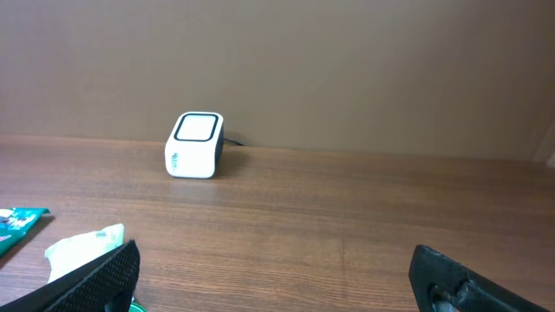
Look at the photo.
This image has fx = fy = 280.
<question>How much approach distance remains between the fingertips and the green pack at (18, 217)?
A: 14.2 cm
B: 8.9 cm
C: 22.7 cm</question>
<answer>C</answer>
<question>Is the green pack at (18, 217) on the gripper's right or left side?
A: right
B: left</question>
<answer>B</answer>
